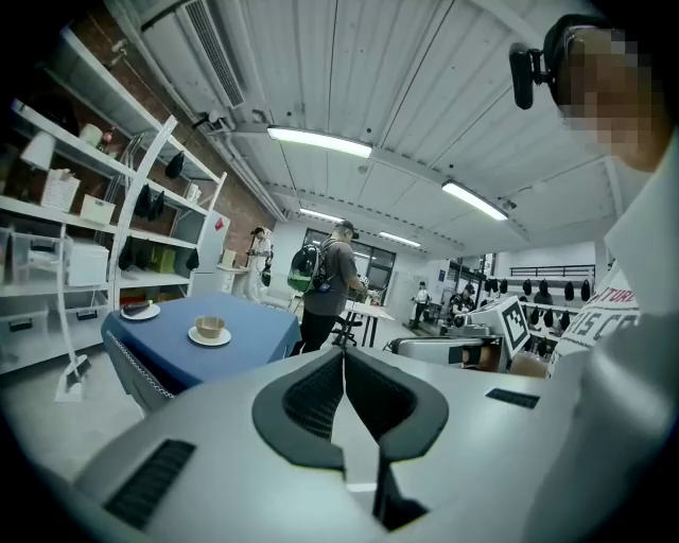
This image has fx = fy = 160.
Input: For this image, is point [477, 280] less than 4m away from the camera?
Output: nope
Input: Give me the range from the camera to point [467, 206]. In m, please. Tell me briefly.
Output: The depth is 2.31m.
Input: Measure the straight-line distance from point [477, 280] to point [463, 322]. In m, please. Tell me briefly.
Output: 7.13m
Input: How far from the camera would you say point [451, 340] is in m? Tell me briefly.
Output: It's roughly 0.16m from the lens.
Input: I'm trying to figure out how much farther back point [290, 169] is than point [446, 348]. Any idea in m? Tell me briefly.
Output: It's 2.67m farther away.
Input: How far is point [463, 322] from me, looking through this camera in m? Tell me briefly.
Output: About 0.19m.
